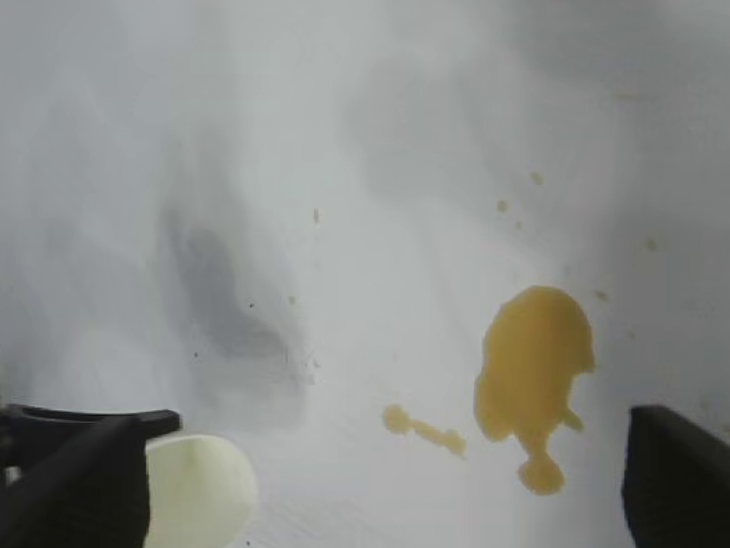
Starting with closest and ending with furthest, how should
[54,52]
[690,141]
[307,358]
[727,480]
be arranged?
[727,480] → [690,141] → [307,358] → [54,52]

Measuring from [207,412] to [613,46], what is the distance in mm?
338

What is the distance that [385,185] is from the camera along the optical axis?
340 millimetres

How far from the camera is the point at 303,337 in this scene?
0.40m

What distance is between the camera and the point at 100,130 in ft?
1.75

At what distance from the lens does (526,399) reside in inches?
11.70

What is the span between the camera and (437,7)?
311 mm

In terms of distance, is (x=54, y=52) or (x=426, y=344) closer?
(x=426, y=344)

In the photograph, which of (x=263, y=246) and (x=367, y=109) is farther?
(x=263, y=246)

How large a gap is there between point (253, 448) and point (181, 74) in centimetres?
23.8

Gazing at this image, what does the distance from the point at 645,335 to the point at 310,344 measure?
0.615 ft

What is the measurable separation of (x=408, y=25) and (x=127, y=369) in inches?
14.12

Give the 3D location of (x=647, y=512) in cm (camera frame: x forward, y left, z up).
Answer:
(10.5, -4.1, -3.5)

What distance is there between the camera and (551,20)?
0.902 ft

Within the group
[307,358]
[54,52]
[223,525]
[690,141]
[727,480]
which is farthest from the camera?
[54,52]

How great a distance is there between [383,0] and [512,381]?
183 mm

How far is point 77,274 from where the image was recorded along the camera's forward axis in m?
0.59

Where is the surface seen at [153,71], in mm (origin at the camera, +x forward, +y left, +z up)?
(473, 139, 133)

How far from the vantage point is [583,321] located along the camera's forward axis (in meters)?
0.28

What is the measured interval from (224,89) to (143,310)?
18.5 centimetres

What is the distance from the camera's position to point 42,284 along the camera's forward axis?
0.64m

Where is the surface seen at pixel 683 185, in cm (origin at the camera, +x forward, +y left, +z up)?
(24.6, -11.0, 3.0)

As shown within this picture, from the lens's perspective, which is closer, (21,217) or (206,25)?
(206,25)
